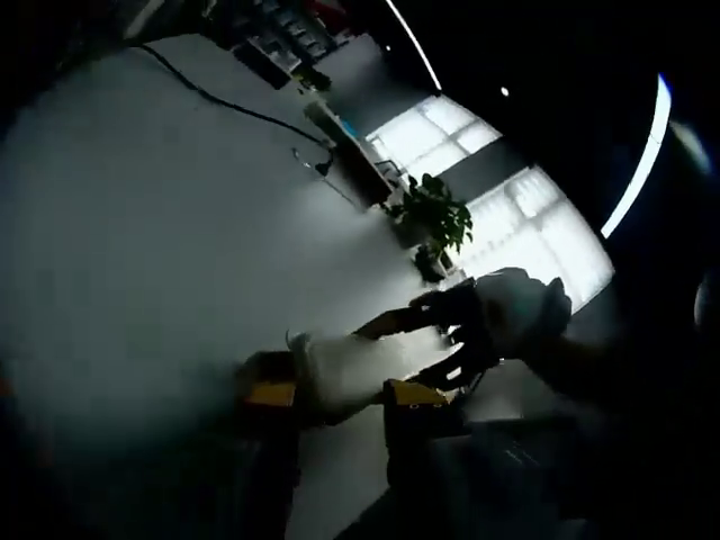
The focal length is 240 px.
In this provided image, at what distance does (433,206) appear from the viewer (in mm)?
977

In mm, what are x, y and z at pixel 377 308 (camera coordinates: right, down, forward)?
(40, 58, 384)

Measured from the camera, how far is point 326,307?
0.264 meters

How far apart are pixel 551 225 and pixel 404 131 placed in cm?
297.3

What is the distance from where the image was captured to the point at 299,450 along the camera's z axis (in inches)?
5.13

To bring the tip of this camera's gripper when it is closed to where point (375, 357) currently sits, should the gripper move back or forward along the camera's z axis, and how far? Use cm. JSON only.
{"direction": "forward", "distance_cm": 8.8}

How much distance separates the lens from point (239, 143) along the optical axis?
0.281m

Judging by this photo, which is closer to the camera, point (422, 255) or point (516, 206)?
point (422, 255)

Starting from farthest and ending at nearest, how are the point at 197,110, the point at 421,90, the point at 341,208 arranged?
the point at 421,90
the point at 341,208
the point at 197,110

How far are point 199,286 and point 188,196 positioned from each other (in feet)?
0.290

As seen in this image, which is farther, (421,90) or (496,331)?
(421,90)

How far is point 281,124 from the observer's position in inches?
15.61

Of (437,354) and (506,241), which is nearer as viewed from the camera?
(437,354)

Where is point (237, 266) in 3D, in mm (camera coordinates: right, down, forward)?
(-95, -6, 181)

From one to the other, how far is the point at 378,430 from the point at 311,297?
0.161 metres

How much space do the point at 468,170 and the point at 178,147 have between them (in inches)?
132.20

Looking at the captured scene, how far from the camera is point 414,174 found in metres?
3.353

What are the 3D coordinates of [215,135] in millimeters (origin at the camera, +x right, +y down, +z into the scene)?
(-182, -182, 238)

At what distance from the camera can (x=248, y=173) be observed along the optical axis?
0.265 meters

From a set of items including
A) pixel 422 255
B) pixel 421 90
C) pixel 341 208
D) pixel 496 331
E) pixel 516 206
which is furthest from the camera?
pixel 421 90

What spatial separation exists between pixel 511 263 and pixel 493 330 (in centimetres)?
269.3

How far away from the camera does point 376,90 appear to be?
177.99 inches

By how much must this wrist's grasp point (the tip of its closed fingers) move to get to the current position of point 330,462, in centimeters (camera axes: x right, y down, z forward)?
(-1.5, 9.7, 1.7)

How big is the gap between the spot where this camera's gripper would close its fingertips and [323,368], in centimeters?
2.6

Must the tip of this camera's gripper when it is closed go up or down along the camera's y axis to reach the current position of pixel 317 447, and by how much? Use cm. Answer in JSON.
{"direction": "down", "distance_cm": 8.1}

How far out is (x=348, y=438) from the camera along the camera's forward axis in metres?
0.173

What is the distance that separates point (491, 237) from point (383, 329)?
2.803m
